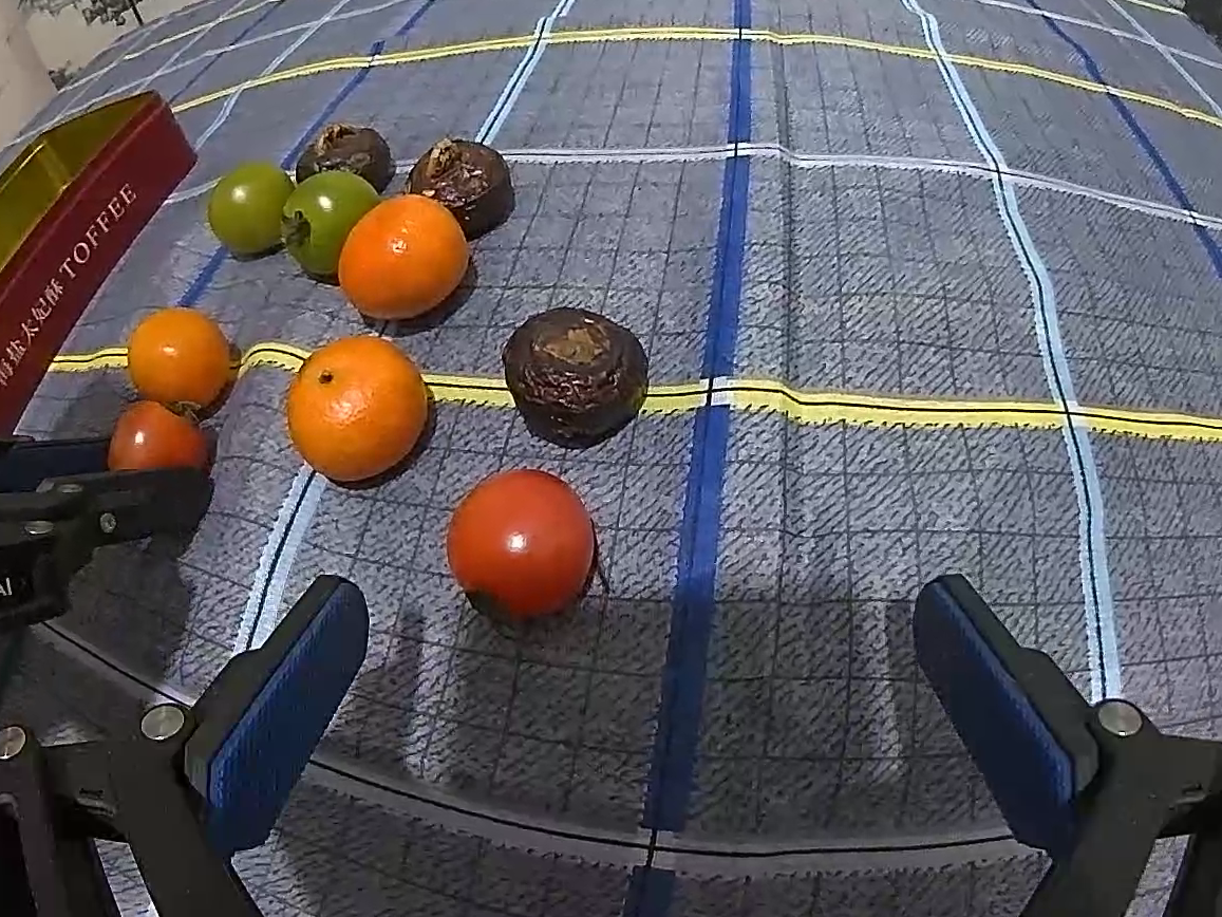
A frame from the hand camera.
[request] Is the small red tomato at (519, 540) thinner than 2 cm across?
A: No B: Yes
[reply] A
[request] The location of the smooth orange fruit at (355, 396): how do I move the small red tomato at (519, 540) there, using the camera's left/right, up/down and forward/back?
A: 4.5 cm left, 2.8 cm up, 2.3 cm forward B: 4.5 cm right, 2.8 cm up, 2.3 cm forward C: 4.5 cm left, 2.8 cm down, 2.3 cm forward D: 4.5 cm right, 2.8 cm down, 2.3 cm forward
[reply] A
